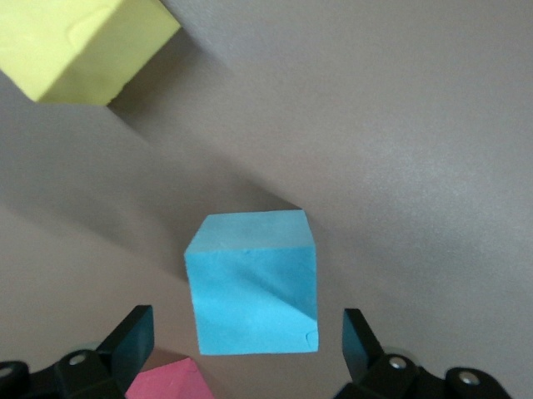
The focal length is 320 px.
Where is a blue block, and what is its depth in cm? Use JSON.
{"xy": [251, 262], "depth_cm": 15.0}
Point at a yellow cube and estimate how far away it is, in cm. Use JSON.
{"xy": [69, 50], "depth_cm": 12.6}
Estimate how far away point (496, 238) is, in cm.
20.6
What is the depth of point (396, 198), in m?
0.200
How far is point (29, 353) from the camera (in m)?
0.240
